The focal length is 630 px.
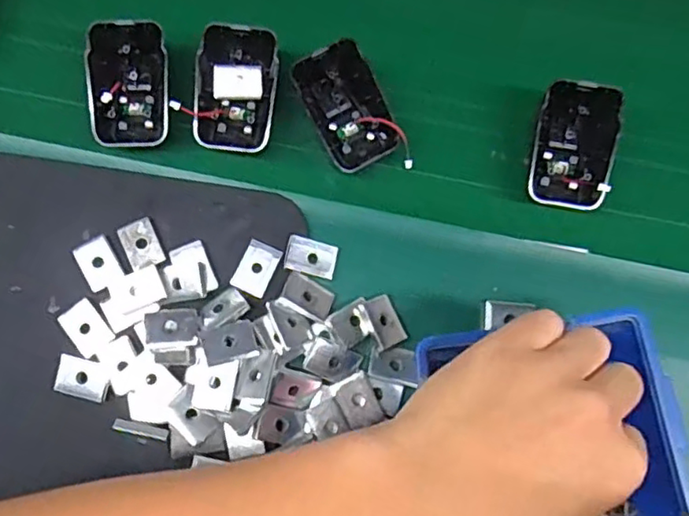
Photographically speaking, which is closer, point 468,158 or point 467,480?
point 467,480

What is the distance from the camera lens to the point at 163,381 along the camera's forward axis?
0.328 metres

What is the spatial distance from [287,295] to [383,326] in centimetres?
5.5

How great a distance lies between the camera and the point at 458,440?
23.3 cm

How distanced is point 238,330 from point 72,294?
0.097m

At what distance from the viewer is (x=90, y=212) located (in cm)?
34.9

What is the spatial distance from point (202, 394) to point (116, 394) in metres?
0.048

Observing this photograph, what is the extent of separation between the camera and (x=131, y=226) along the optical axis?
346mm

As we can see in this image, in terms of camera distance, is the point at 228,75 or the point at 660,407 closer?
the point at 660,407

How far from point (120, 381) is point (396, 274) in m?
0.164

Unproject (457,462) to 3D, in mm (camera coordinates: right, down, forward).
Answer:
(41, 74, 230)

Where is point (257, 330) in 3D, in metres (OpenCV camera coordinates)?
(-0.046, 0.039, 0.334)

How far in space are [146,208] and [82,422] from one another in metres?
0.121

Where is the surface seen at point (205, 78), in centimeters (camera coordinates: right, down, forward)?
(-8.1, -10.5, 36.1)

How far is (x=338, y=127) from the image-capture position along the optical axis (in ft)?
1.235

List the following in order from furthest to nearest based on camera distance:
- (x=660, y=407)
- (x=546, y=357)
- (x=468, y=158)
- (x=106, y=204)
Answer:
(x=468, y=158), (x=106, y=204), (x=660, y=407), (x=546, y=357)

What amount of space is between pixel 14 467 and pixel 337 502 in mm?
196

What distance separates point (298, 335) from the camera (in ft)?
1.119

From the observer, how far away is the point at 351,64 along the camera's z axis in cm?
36.3

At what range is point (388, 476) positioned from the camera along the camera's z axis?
0.224 m

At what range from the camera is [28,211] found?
350 mm

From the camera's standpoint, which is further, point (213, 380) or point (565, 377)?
point (213, 380)

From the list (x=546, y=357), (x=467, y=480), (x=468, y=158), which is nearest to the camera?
(x=467, y=480)
